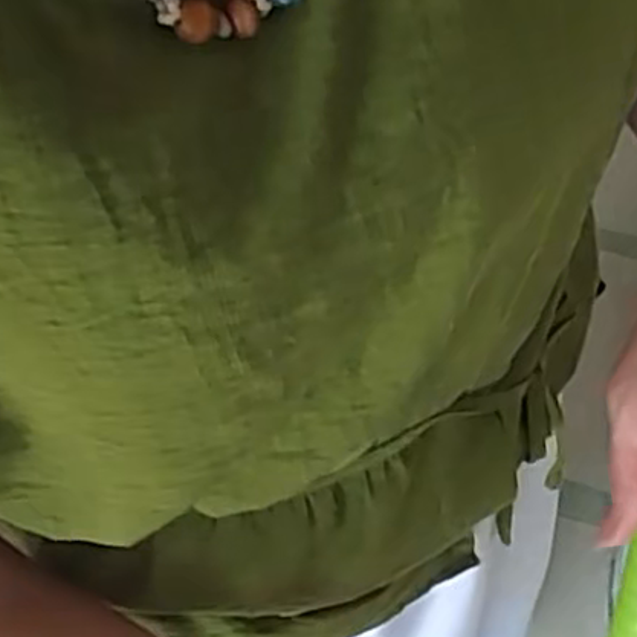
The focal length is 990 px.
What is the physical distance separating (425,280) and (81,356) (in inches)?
3.77

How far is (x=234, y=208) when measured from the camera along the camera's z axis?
0.228 m

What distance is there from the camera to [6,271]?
226 mm

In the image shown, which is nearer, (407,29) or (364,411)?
(407,29)

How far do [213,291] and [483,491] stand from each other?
0.776 ft

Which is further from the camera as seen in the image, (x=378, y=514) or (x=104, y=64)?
(x=378, y=514)

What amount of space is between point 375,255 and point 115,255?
0.068 metres

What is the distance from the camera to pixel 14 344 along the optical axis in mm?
247

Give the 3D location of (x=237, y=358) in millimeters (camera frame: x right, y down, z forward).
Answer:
(-21, 10, 256)

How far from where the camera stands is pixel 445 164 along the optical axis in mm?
248

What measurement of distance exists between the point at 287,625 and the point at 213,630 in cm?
3.6

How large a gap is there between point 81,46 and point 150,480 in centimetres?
12.8

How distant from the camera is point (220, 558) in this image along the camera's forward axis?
1.308 feet

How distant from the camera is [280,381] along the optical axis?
27.1cm

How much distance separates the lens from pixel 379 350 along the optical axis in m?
0.296

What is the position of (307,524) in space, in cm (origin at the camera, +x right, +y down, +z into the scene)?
(-0.4, 8.2, 39.5)

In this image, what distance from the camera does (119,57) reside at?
0.722ft

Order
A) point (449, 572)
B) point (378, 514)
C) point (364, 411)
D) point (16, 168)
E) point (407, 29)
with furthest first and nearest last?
point (449, 572), point (378, 514), point (364, 411), point (407, 29), point (16, 168)

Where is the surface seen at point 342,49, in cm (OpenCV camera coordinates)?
(0.6, -6.2, 23.0)

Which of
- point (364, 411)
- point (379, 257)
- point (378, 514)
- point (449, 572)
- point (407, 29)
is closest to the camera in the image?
point (407, 29)

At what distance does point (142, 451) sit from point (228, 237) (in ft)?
0.257

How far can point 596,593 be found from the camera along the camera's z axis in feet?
4.441

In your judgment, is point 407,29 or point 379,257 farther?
point 379,257
